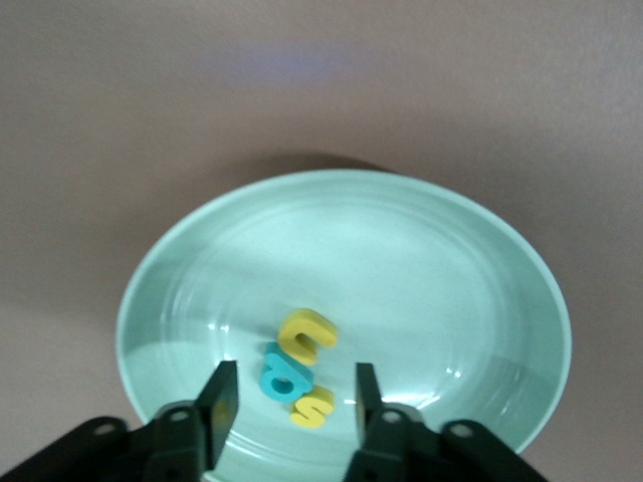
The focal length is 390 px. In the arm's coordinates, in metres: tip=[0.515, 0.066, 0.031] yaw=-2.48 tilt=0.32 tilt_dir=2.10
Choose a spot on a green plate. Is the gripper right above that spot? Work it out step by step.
Green plate: pixel (482, 251)
Where the gripper would land: (302, 347)
Error right in the picture: about 0.076 m
Error up in the picture: about 0.051 m
Picture right, in the arm's axes = (cos(yaw), sin(yaw)) = (cos(-2.48), sin(-2.48)) = (-0.789, -0.614)
Picture up, in the arm's axes = (-sin(yaw), cos(yaw)) = (0.614, -0.789)
Move = error right * picture right + error up * picture up = 0.076 * (-0.789, -0.614) + 0.051 * (0.614, -0.789) = (-0.029, -0.087) m
New position = tip + move = (0.515, 0.066) + (-0.029, -0.087) = (0.486, -0.021) m
Distance to move = sqrt((-0.029)^2 + (-0.087)^2) = 0.092 m
Lined up (within 0.02 m)? 0.092 >= 0.02, so no
